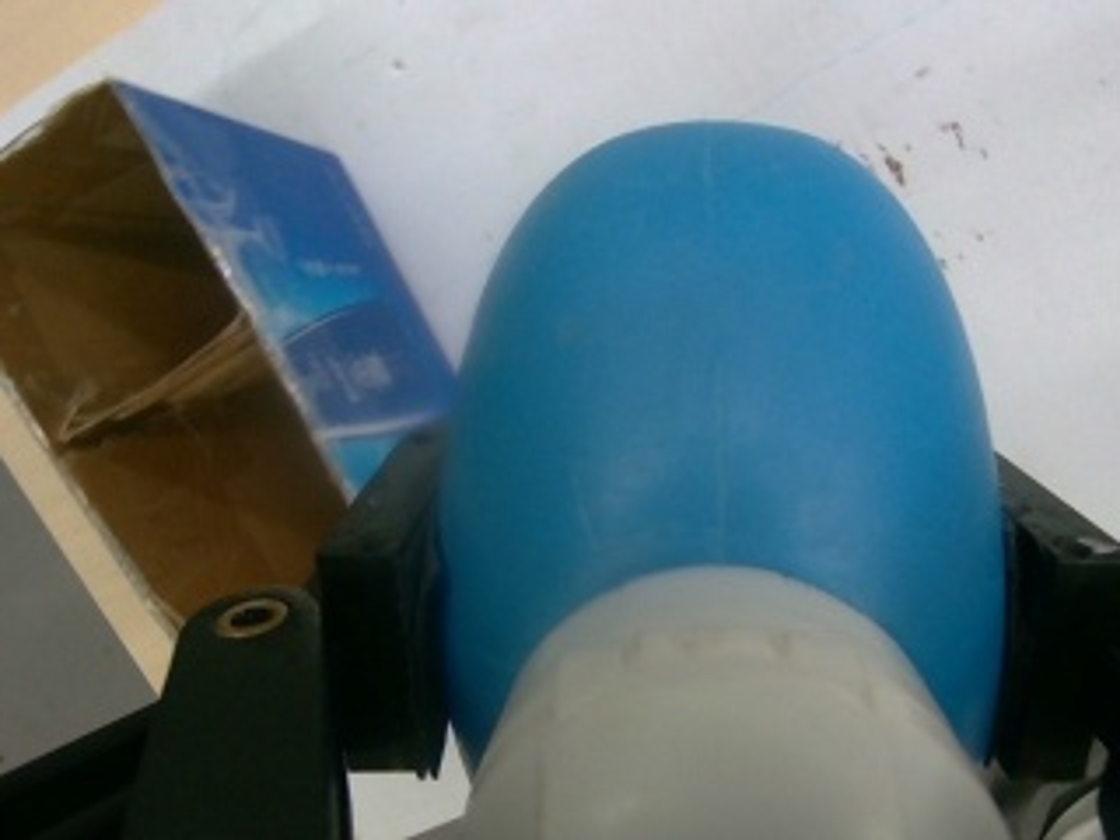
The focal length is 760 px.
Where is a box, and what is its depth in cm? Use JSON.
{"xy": [187, 302], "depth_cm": 39.4}
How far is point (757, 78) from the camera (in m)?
0.388
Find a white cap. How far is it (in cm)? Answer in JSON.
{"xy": [722, 715], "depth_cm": 5.2}
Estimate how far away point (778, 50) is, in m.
0.385
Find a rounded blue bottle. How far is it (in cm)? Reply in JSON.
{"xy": [722, 414], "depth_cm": 7.2}
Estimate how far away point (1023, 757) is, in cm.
7.9
